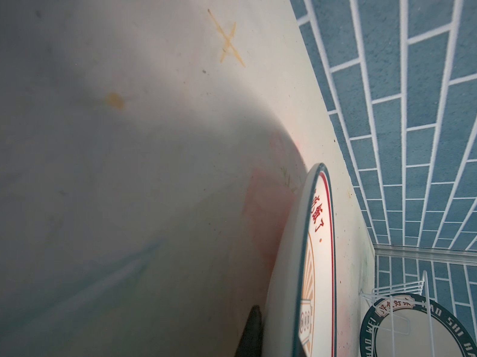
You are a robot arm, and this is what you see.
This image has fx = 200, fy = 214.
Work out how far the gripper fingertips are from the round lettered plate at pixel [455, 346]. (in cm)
41.5
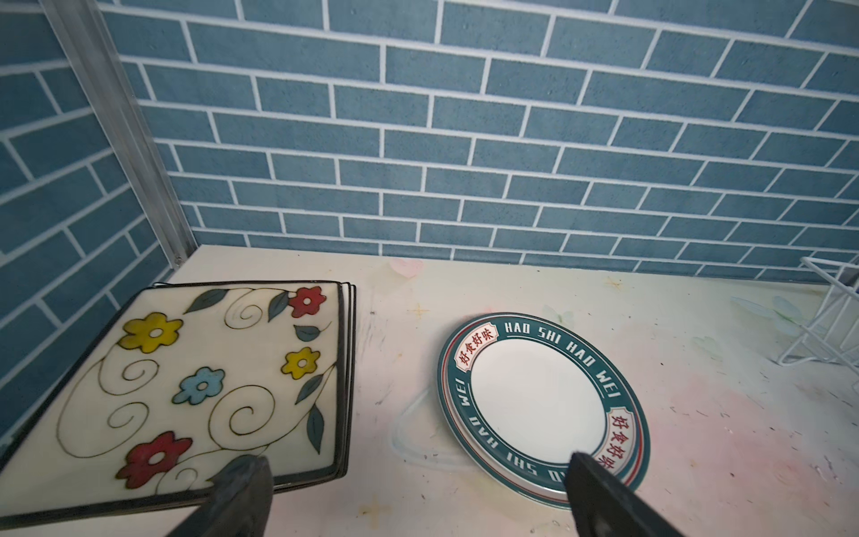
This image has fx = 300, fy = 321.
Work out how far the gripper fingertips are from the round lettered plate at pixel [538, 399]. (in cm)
26.6
